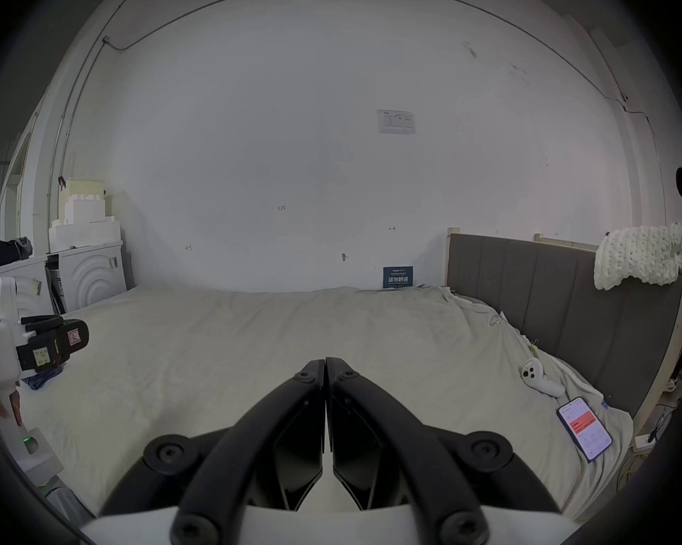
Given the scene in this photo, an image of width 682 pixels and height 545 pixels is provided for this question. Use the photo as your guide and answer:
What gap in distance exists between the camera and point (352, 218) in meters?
1.184

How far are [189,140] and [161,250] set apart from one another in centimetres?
76.0

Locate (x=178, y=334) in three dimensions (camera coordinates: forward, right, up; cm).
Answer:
(60.6, -55.0, -21.9)

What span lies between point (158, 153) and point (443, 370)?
6.292 feet

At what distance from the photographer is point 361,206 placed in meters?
1.171

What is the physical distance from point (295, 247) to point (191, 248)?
2.267 feet

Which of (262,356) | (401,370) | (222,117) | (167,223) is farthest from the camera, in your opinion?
(167,223)

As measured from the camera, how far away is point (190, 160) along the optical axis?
3.483 feet

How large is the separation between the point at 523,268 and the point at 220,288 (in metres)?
1.493

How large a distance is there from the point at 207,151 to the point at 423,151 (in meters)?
1.299

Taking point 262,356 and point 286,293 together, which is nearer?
point 262,356

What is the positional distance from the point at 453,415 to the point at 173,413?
1.822ft

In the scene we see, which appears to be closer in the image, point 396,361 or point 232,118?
point 396,361

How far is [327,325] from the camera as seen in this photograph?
75.4 cm

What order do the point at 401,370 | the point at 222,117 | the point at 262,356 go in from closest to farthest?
the point at 401,370 → the point at 262,356 → the point at 222,117

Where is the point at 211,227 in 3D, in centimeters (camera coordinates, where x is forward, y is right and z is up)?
(116.4, -77.5, 26.5)

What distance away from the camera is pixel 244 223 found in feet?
3.831

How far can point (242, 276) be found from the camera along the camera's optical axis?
122.8 cm

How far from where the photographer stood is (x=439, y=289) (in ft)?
3.519

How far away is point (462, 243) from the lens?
97.3 cm

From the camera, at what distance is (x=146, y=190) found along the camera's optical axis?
108.2 centimetres

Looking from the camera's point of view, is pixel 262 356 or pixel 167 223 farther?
pixel 167 223

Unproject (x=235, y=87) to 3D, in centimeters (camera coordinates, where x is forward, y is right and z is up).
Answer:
(96.4, -65.1, 117.4)
